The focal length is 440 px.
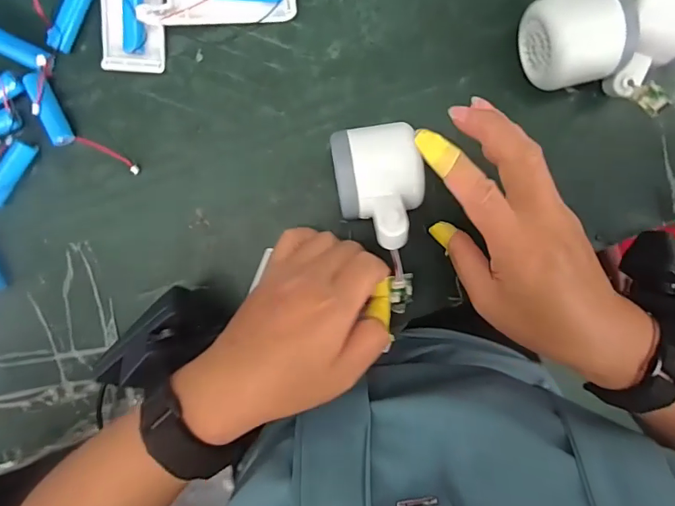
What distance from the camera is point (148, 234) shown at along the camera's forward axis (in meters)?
0.325

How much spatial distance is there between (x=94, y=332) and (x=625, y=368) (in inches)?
13.71

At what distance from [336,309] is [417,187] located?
0.297 feet

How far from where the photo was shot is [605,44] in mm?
259

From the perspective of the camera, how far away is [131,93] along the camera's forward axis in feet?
1.023

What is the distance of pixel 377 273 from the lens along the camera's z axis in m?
0.271

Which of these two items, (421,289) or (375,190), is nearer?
(375,190)

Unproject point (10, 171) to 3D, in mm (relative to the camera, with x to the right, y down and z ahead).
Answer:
(-230, -59, 314)

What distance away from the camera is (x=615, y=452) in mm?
273

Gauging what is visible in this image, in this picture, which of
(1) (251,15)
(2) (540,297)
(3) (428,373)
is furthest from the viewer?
(3) (428,373)

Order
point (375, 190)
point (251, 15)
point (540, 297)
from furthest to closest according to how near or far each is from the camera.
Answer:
point (251, 15) > point (375, 190) > point (540, 297)

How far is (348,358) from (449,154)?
0.416ft

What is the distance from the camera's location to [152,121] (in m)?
0.312

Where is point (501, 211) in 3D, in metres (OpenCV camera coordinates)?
(0.088, -0.023, 0.230)

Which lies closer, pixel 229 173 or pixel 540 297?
pixel 540 297

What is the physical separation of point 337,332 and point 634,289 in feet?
0.609

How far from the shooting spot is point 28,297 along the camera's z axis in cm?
32.7

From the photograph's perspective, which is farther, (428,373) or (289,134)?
(428,373)

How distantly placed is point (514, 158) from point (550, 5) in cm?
12.5

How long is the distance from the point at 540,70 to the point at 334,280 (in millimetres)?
200

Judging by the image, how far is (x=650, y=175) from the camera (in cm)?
32.6

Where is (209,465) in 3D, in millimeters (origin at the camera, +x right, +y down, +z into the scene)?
(-68, 113, 252)

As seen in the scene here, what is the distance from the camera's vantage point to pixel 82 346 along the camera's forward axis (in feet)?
1.088
